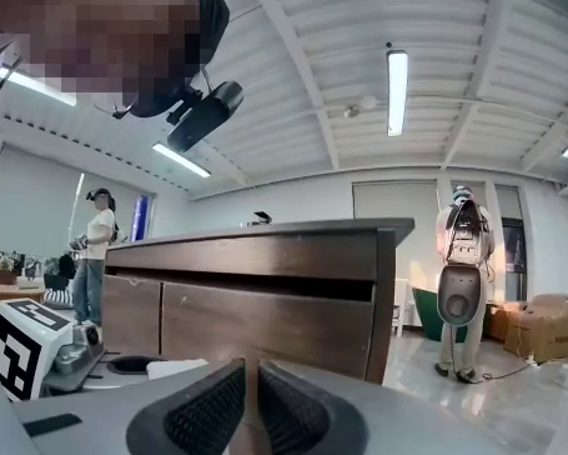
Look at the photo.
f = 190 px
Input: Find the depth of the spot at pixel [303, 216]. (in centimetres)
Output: about 390.9cm
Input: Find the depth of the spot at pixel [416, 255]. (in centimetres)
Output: about 310.0cm
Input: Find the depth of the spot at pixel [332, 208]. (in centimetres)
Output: about 375.5cm
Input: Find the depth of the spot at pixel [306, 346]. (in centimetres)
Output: about 19.6cm
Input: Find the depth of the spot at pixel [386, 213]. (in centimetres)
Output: about 344.7cm
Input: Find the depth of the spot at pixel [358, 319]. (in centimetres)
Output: about 18.6cm
